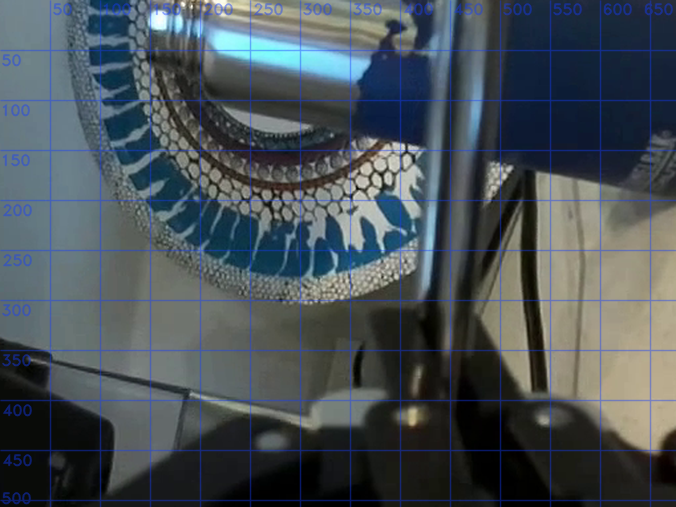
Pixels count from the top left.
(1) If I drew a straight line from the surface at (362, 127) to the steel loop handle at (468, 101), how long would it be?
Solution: 8.5 in
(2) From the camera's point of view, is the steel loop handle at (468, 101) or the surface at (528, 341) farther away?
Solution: the surface at (528, 341)
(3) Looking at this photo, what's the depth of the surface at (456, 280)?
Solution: 5.8 in
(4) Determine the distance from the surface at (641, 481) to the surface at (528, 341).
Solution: 16.8 in
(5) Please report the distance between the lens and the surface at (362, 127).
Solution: 13.8 in
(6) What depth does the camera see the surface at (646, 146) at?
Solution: 13.6 in
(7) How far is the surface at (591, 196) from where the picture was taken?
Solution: 19.7 in
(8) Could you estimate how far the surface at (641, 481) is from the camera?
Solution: 4.3 in
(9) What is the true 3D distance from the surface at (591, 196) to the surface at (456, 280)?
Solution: 14.6 in
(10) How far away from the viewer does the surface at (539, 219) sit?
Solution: 23.4 in
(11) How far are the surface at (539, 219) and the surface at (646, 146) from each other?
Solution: 9.9 in
